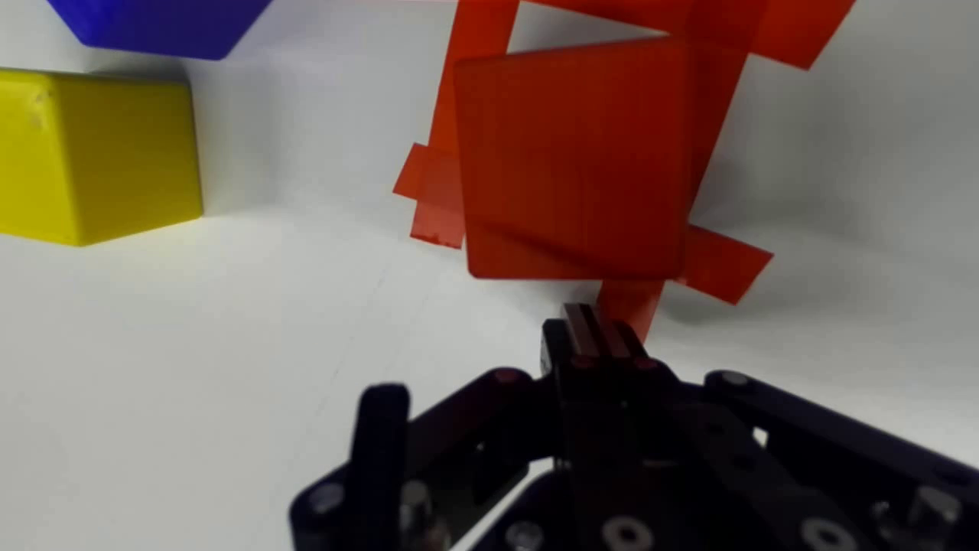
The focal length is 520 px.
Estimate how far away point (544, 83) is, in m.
0.107
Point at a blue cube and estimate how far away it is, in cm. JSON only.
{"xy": [164, 23], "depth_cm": 14.6}
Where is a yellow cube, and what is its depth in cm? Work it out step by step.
Position in the image: (115, 153)
Edges: (101, 76), (101, 242)
Apparent size = 242 - 76 = 166 px
True size ≈ 4.9 cm
Distance = focal length × true size / apparent size = 520 × 4.9 / 166 = 15.3 cm
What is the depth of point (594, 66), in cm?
10.4
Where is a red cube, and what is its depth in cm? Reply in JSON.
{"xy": [574, 160], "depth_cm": 11.0}
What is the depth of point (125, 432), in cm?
24.9
